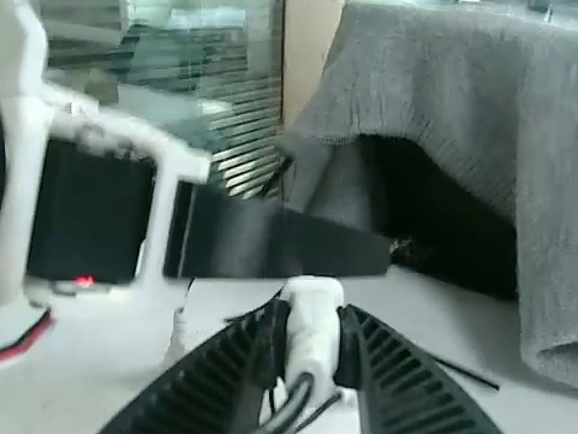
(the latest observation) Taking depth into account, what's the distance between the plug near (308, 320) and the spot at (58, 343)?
33.9 centimeters
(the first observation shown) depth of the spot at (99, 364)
38.7 centimeters
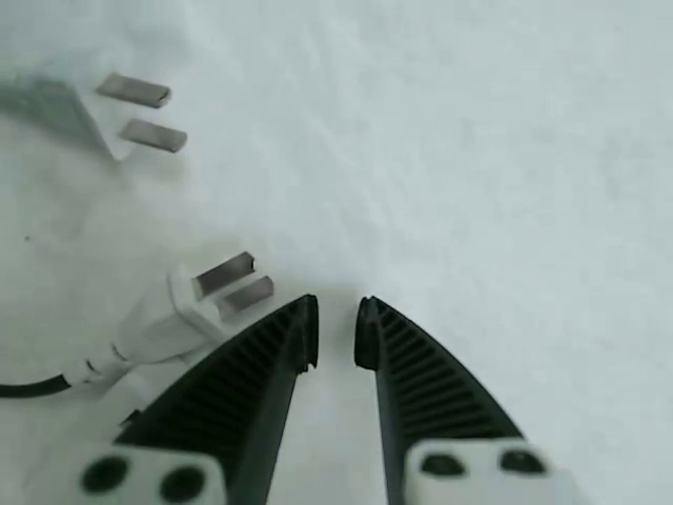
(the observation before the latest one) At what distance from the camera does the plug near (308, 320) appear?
12.3 centimeters
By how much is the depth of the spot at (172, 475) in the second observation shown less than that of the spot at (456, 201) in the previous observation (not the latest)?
42.0 centimeters
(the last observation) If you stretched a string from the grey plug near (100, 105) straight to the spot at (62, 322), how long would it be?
6.5 centimeters
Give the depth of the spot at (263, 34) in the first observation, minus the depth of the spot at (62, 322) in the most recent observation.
115.0 centimeters
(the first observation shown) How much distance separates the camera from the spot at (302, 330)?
12.1 centimeters
